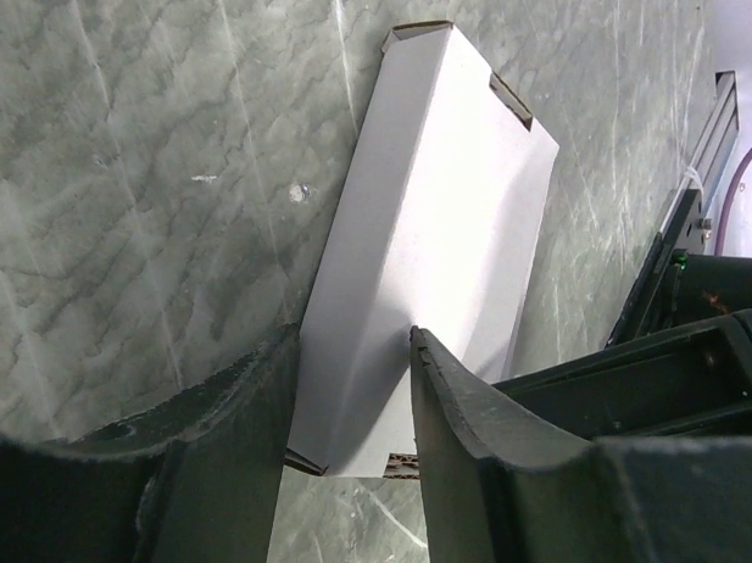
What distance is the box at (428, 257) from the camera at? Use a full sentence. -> The box at (428, 257) lies at roughly 15.8 cm from the camera.
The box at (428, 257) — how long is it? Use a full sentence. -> The actual length of the box at (428, 257) is close to 13.3 cm.
